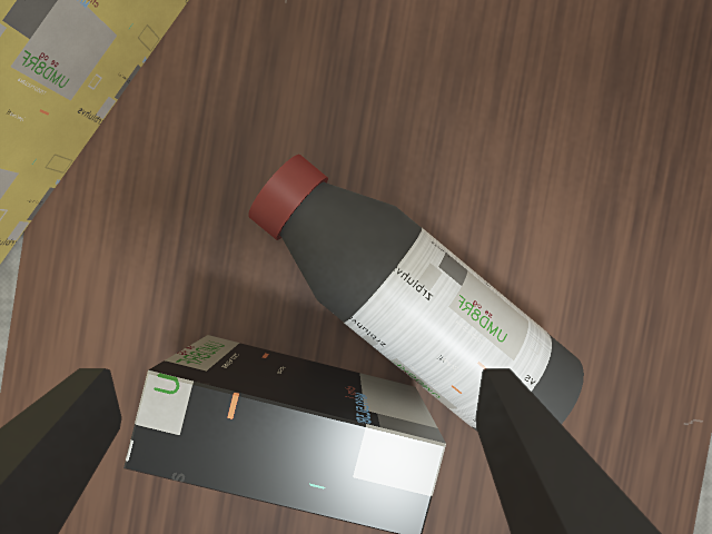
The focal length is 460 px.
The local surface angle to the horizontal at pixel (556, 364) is 39°.
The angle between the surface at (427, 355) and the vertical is 60°.
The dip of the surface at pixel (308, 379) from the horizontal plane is 90°.
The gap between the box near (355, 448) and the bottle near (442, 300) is 0.004 metres.
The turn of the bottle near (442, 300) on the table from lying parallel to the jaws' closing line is 39°.
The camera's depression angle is 88°.
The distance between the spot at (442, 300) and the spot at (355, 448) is 0.053 metres.
